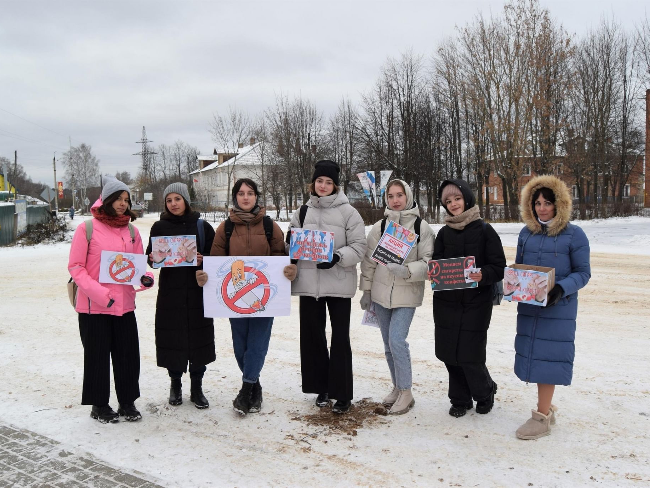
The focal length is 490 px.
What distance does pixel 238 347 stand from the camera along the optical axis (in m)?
4.86

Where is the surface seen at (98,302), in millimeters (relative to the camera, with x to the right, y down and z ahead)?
(-2005, 517, 4337)

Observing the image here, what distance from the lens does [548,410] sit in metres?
4.13

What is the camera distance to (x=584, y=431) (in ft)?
13.6

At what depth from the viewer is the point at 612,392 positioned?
4986mm

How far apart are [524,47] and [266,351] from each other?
112 feet

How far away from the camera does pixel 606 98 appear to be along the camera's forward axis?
3794cm

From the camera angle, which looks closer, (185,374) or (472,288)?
(472,288)

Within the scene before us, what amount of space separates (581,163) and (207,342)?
40970mm

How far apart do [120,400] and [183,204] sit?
1.95m

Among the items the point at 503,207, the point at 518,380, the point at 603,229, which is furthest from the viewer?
the point at 503,207

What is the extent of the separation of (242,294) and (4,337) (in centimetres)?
533

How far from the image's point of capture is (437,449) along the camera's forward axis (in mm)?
3882

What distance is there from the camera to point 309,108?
1782 inches

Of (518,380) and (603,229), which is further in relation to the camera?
(603,229)

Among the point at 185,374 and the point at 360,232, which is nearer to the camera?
the point at 360,232

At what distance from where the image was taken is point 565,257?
4.04 meters

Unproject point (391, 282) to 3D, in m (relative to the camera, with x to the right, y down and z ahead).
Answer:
(0.63, 0.36, 4.56)

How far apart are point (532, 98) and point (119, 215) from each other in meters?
33.4

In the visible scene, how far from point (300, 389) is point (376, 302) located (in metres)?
1.42

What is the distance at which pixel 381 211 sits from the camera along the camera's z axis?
35.7 m

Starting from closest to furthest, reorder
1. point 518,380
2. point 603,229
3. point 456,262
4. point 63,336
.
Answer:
point 456,262
point 518,380
point 63,336
point 603,229

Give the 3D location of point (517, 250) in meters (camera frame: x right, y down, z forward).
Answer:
(1.72, 0.06, 4.34)
